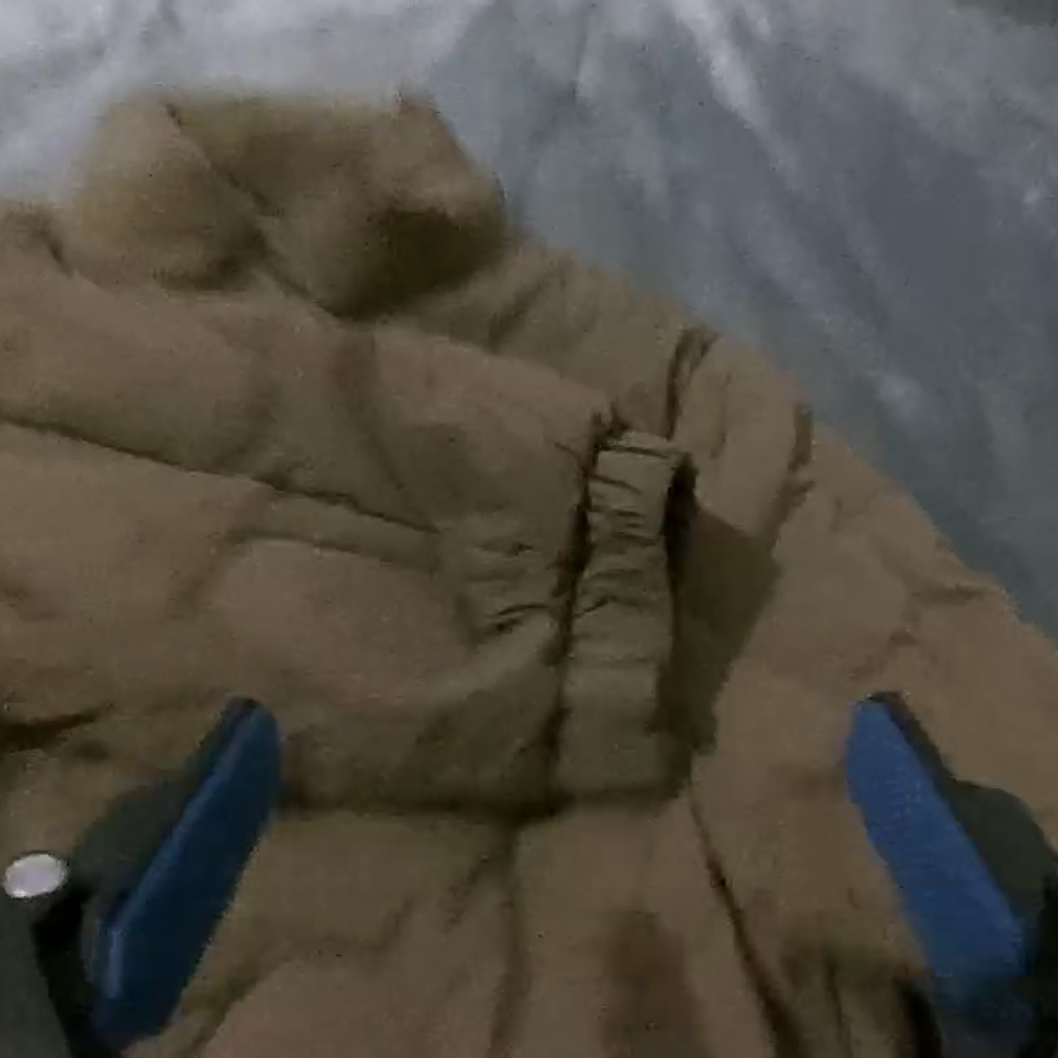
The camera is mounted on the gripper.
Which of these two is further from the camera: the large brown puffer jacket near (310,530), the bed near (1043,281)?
The bed.
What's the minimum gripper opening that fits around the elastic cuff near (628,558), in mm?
27 mm.
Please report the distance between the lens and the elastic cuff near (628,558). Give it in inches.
8.4 in.
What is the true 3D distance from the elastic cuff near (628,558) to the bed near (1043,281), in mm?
353 mm.
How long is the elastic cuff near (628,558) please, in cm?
9.7 cm.
